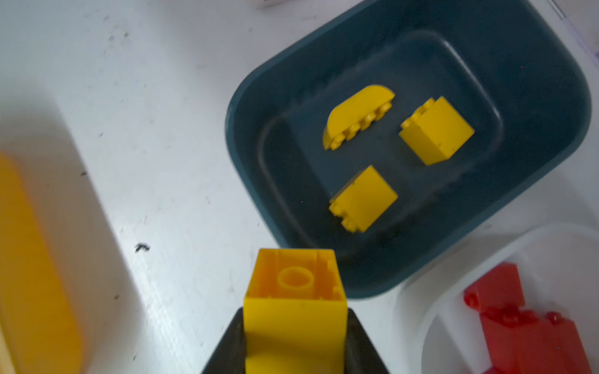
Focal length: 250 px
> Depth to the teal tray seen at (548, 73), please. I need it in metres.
0.198 m
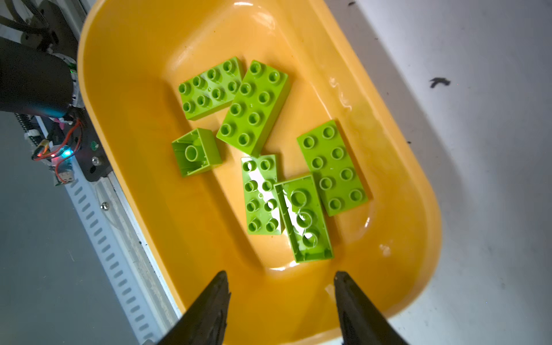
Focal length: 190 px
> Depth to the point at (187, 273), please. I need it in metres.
0.136 m
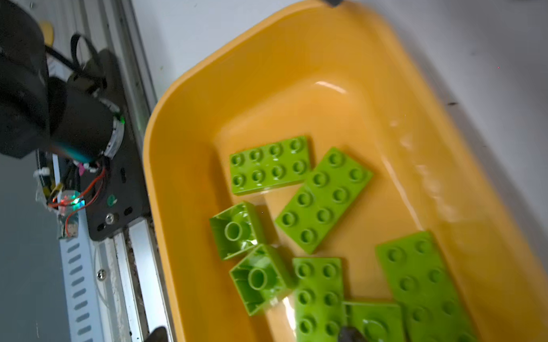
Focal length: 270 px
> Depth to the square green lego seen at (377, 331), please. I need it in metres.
0.159 m
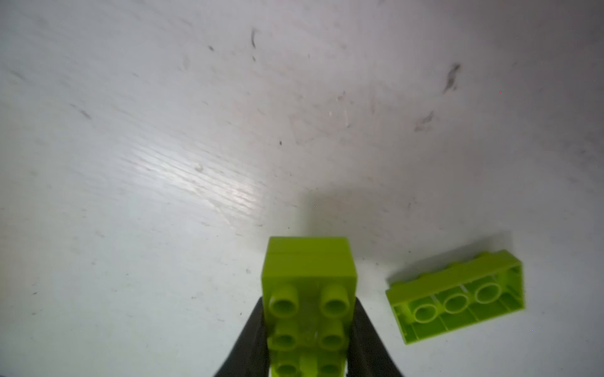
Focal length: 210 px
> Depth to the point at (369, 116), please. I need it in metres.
0.089 m
